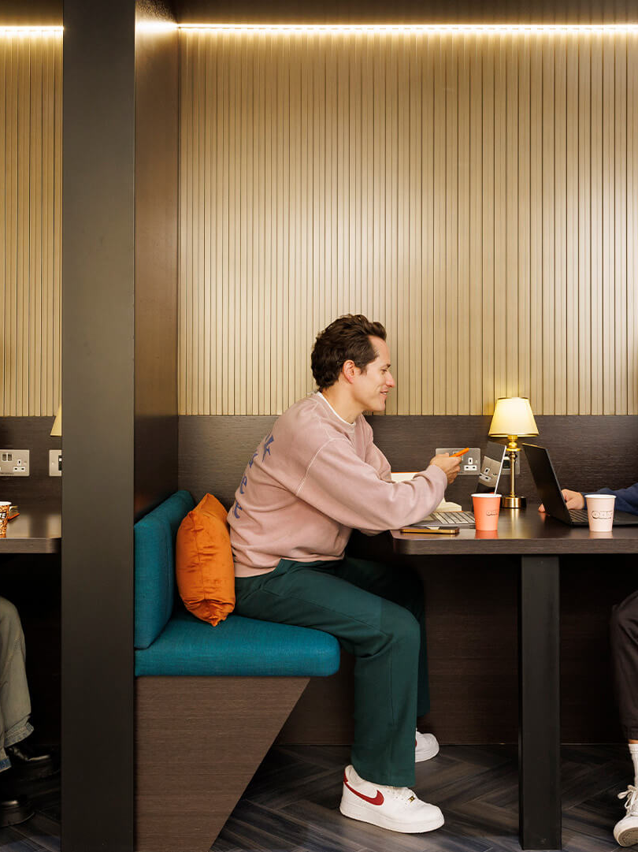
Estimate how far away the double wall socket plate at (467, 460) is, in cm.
332.8
